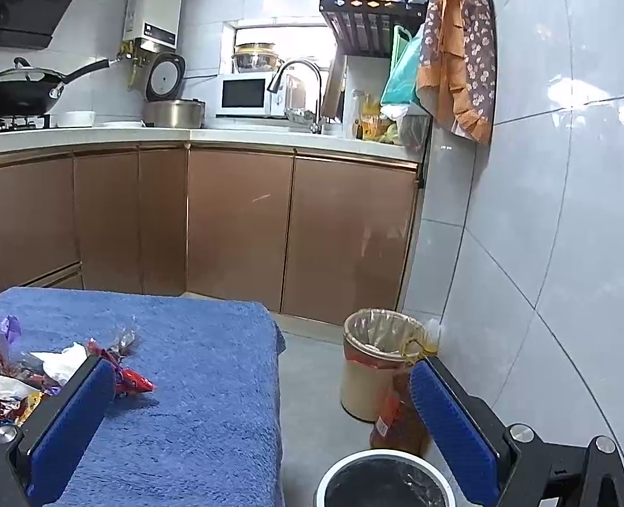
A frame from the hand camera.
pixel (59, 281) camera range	78.1 cm.
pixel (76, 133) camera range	73.8 cm.
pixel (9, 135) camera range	53.1 cm.
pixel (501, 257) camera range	64.7 cm.
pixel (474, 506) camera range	42.2 cm.
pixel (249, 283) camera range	142.4 cm.
